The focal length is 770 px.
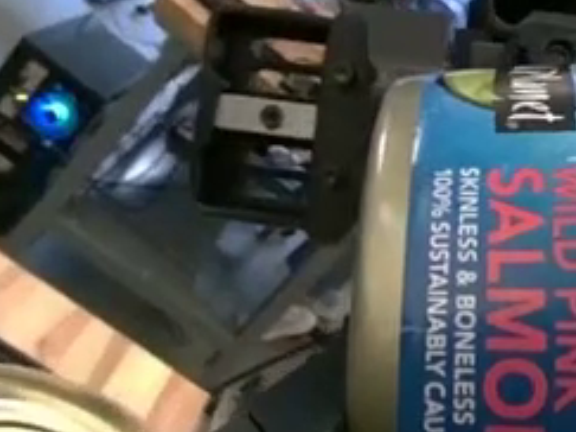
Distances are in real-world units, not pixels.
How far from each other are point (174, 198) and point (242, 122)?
2.182m

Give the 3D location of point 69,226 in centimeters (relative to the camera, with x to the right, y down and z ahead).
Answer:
(-48.8, 2.5, 193.9)

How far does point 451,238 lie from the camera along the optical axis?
0.073 m

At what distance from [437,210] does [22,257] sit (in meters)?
1.964

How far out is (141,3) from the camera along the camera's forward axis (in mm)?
3649

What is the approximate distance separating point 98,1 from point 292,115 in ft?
11.693

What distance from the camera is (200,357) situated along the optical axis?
6.564 feet

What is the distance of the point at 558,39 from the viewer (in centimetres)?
20.8

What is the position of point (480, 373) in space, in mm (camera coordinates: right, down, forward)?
(17, 14, 67)

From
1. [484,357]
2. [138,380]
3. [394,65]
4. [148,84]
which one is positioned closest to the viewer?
[484,357]

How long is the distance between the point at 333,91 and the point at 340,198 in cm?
2.7

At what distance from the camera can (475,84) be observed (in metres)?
0.087

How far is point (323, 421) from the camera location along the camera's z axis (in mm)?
72

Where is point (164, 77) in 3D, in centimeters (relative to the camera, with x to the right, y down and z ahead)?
(-25.2, -29.9, 175.3)

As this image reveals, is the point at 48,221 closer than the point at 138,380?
No

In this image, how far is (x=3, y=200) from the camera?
6.548ft

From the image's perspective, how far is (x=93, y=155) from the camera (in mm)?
1837

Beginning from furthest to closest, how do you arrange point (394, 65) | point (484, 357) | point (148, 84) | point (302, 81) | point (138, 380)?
point (148, 84)
point (138, 380)
point (302, 81)
point (394, 65)
point (484, 357)

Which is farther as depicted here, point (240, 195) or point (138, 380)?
point (138, 380)

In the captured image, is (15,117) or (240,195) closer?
(240,195)

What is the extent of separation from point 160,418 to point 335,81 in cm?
56.3

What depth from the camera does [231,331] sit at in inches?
78.29

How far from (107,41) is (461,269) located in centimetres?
219.9
